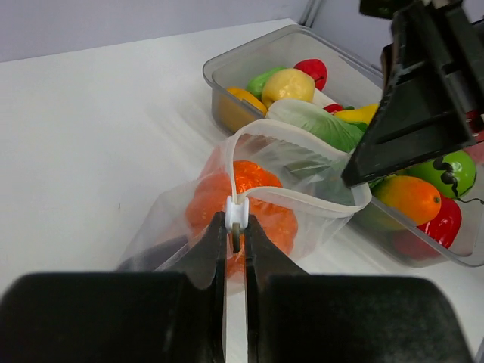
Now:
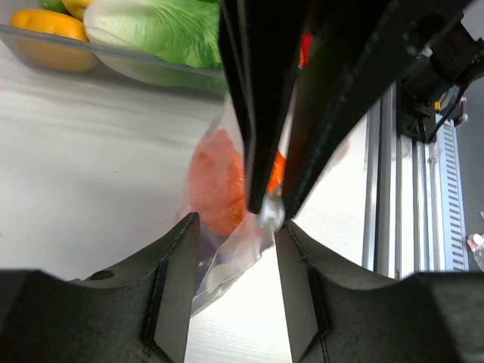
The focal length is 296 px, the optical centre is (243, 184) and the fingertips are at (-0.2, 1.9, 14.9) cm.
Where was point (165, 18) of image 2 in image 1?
[330, 128]
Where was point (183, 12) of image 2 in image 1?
[346, 130]
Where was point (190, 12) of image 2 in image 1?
[351, 133]
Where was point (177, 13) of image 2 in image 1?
[340, 129]
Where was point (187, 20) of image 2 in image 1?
[346, 137]
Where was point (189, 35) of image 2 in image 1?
[343, 146]
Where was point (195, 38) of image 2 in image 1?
[347, 149]
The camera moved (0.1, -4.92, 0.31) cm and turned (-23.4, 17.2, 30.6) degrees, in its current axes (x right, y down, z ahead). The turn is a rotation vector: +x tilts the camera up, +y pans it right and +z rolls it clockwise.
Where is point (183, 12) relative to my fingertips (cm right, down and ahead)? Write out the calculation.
In image 1: (346, 130)
Lens distortion: small
Corrected for the turn = (346, 130) rotated by (23.4, -17.2, -30.6) degrees = (184, -34)
Parallax in y = -34 − 12 = -46 px
Pixels from centre = -34 − 184 = -218 px
Depth = (focal length × move down − pixels from centre × move ahead) / parallax = (296 × (-4.92) − (-218) × 0.31) / (-46) = (-1456.32 − (-67.58)) / (-46) = -1388.74 / (-46) = 30.2 cm
Right of the camera ≈ -6.2 cm
Down from the camera ≈ -17.8 cm
From the fingertips = (right, down, depth) − fingertips = (-6.2, -17.8, 30.2) − (-0.2, 1.9, 14.9) = (-6.0, -19.7, 15.3) cm
Is that point where the fingertips would close? no
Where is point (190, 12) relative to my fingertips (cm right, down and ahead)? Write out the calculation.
In image 1: (351, 133)
Lens distortion: small
Corrected for the turn = (351, 133) rotated by (23.4, -17.2, -30.6) degrees = (191, -32)
Parallax in y = -32 − 12 = -44 px
Pixels from centre = -32 − 184 = -216 px
Depth = (focal length × move down − pixels from centre × move ahead) / parallax = (296 × (-4.92) − (-216) × 0.31) / (-44) = (-1456.32 − (-66.96)) / (-44) = -1389.36 / (-44) = 31.6 cm
Right of the camera ≈ -5.6 cm
Down from the camera ≈ -18.6 cm
From the fingertips = (right, down, depth) − fingertips = (-5.6, -18.6, 31.6) − (-0.2, 1.9, 14.9) = (-5.4, -20.5, 16.7) cm
Is that point where the fingertips would close? no
